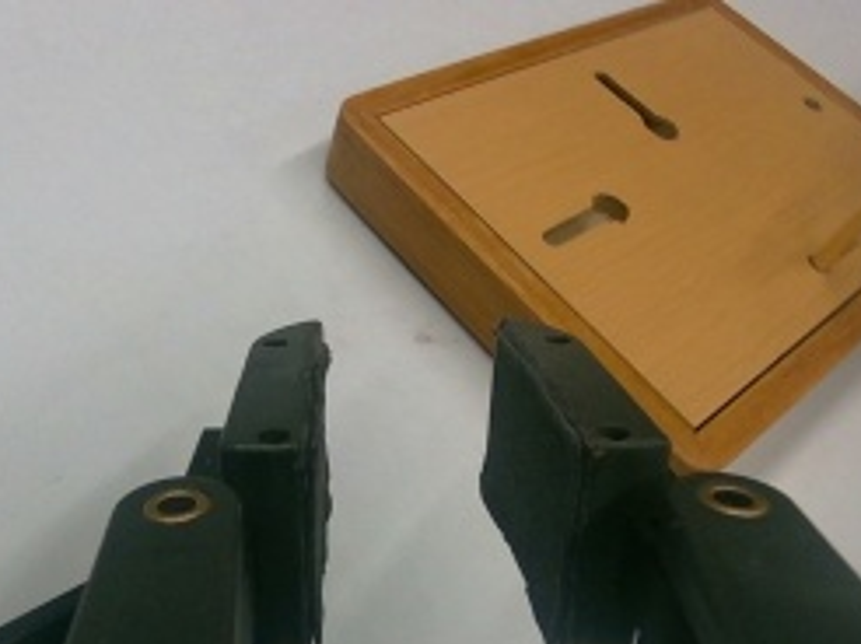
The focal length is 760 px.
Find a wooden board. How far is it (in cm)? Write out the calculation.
Pixel: (477, 152)
Opposite edges: (466, 64), (839, 355)
Apparent size = √((839 − 466)² + (355 − 64)²) = 473 px
Real size ≈ 12.4 cm
Distance = focal length × real size / apparent size = 760 × 12.4 / 473 = 19.9 cm
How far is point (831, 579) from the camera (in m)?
0.064
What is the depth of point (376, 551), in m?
0.148
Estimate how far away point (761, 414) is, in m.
0.169
